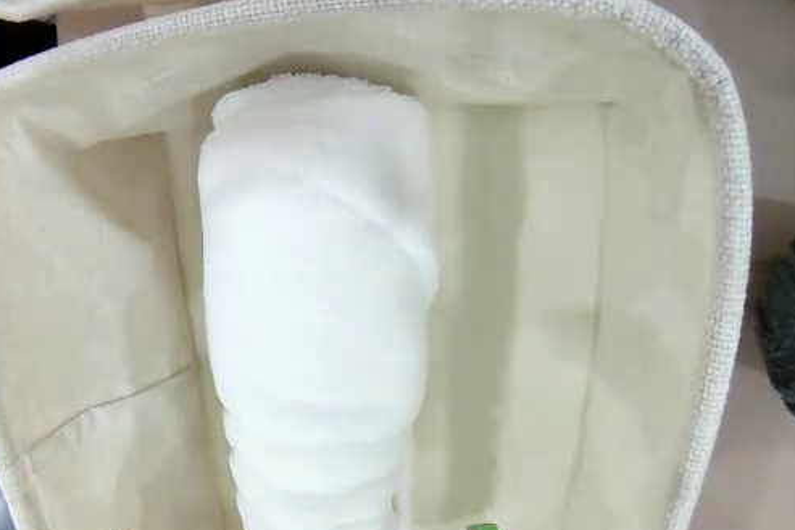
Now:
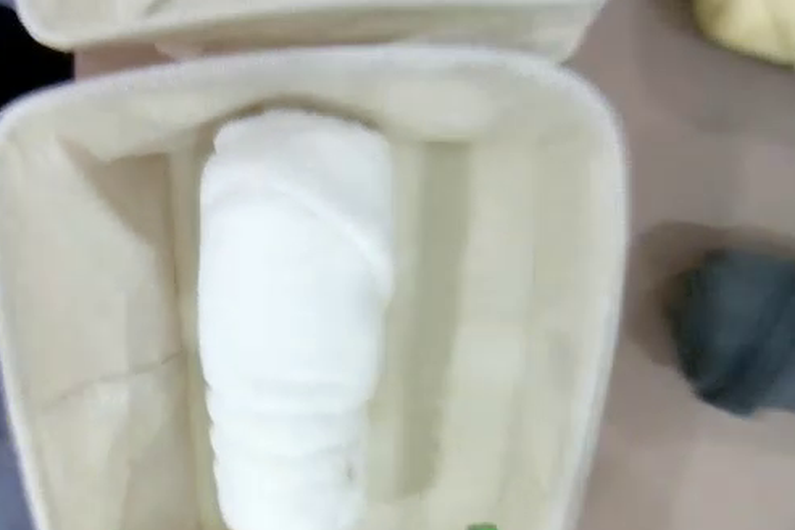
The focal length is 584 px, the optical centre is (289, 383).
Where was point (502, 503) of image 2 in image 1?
[567, 522]
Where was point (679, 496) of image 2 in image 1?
[756, 510]
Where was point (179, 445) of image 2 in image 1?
[199, 463]
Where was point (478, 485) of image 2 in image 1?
[537, 503]
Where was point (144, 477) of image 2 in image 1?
[159, 504]
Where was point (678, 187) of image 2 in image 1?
[764, 159]
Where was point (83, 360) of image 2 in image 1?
[75, 383]
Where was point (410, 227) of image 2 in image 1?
[456, 209]
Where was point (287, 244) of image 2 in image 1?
[306, 241]
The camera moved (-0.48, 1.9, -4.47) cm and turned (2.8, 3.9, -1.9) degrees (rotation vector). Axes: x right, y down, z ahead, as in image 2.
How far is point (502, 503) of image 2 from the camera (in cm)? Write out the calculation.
In image 1: (567, 522)
Lens distortion: too large to triangulate
Estimated depth ≈ 31.8 cm
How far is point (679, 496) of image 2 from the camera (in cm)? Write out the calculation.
In image 1: (756, 510)
Lens distortion: too large to triangulate
Estimated depth ≈ 28.9 cm
